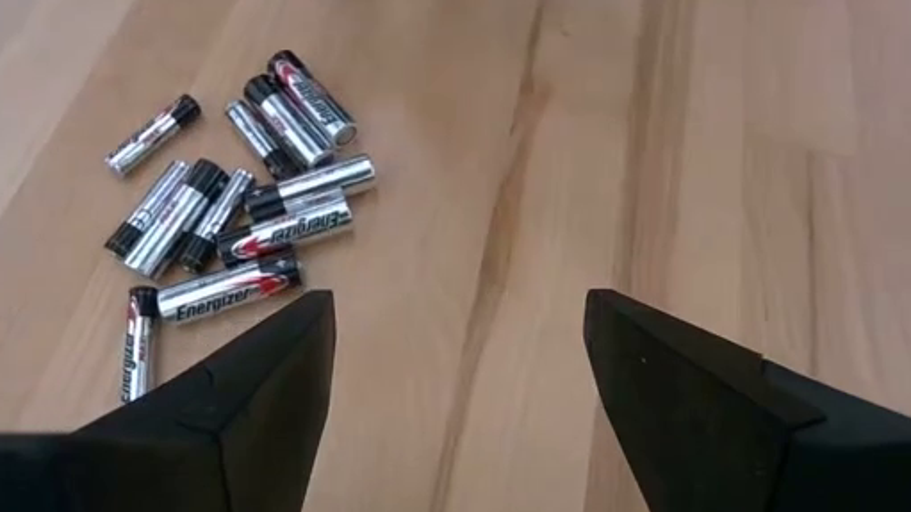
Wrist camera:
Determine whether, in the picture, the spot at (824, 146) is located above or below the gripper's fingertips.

above

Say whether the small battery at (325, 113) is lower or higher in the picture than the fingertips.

higher

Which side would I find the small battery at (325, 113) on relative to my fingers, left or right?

left

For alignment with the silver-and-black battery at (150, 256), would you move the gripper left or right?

left

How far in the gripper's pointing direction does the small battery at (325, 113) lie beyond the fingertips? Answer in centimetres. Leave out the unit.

13.7

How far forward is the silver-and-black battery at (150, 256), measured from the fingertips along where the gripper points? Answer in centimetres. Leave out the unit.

9.6

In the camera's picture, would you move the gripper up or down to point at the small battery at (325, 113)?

up

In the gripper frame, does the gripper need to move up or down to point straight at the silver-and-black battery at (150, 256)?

down

